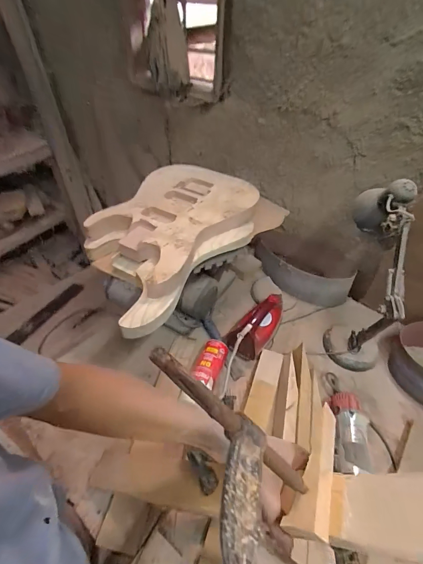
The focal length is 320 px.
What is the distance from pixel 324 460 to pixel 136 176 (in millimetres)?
1331

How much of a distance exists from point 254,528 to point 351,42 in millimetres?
981

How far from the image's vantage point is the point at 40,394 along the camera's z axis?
1.160ft

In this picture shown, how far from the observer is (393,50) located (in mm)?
710

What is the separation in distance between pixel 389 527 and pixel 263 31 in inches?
39.79

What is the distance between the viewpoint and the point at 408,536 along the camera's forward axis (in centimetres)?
26.6

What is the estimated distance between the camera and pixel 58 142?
1375 mm

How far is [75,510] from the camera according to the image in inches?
24.10

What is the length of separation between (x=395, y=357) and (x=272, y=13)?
912 millimetres

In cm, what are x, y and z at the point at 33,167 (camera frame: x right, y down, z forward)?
(-80.6, -52.4, 143.1)

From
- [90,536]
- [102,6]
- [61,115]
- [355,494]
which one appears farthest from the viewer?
[61,115]

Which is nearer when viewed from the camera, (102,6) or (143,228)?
(143,228)

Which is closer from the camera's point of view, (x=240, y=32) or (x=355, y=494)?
(x=355, y=494)

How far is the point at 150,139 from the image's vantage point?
1.220m

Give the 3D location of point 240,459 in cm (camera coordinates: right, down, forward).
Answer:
(2.5, 15.2, 27.8)

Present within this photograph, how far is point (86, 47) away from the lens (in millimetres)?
1090

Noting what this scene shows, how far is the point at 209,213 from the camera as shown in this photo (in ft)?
2.370

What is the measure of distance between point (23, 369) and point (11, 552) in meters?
0.166

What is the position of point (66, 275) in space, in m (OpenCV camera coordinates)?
(-0.788, -0.037, 1.734)

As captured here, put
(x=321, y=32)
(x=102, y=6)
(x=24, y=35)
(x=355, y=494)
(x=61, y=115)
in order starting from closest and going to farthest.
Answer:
(x=355, y=494)
(x=321, y=32)
(x=102, y=6)
(x=24, y=35)
(x=61, y=115)

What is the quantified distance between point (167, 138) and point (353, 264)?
0.804 meters

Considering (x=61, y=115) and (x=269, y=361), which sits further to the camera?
(x=61, y=115)

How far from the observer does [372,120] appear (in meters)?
0.810
